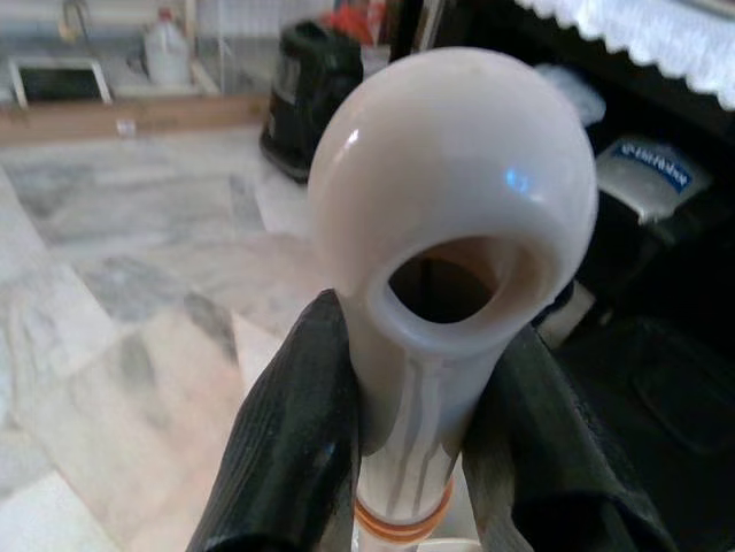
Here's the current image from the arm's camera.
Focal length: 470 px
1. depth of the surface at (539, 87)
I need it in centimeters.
6.2
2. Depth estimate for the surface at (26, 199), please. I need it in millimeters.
1193
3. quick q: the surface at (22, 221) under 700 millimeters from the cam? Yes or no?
No.
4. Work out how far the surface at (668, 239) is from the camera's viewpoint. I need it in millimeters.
872
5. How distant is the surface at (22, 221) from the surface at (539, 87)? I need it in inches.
54.7
